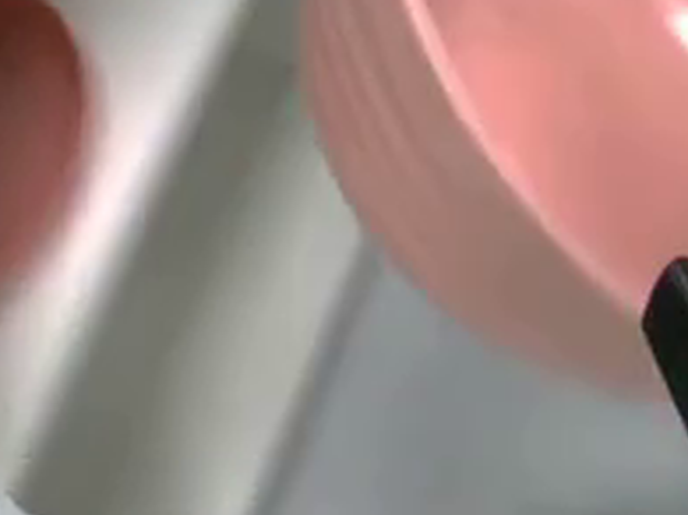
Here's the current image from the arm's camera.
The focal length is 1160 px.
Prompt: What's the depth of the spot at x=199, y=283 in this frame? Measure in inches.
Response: 30.1 in

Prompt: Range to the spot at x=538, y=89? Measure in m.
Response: 0.278 m

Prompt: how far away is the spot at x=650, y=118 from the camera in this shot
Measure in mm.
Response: 280 mm

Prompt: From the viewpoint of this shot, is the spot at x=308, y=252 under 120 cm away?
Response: yep

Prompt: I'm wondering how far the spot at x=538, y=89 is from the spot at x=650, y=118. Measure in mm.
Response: 26 mm

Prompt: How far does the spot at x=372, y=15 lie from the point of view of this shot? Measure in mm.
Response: 191 mm

